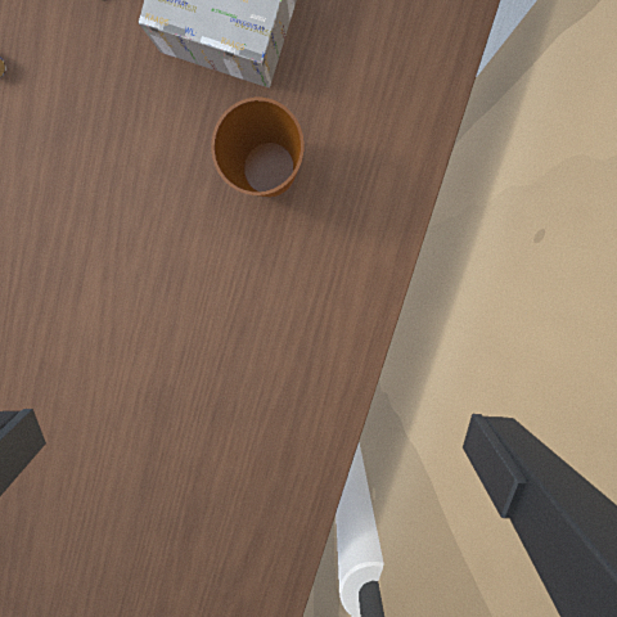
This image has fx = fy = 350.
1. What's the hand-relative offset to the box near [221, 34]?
left: 0.067 metres, up: 0.172 metres, forward: 0.369 metres
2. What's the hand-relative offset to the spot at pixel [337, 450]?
right: 0.060 metres, down: 0.285 metres, forward: 0.260 metres
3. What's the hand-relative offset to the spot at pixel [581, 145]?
right: 0.242 metres, up: 0.067 metres, forward: 0.245 metres
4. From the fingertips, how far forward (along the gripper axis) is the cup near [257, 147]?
around 0.380 metres
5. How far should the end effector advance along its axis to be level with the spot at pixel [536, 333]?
around 0.171 metres
